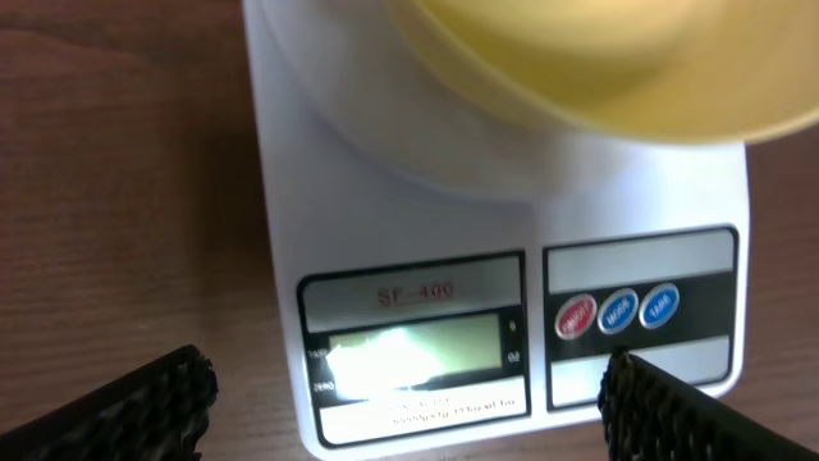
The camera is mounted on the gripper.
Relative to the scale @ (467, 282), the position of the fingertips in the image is lower.
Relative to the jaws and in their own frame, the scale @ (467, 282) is 1.7 cm right, 0.4 cm up and 3.4 cm forward.
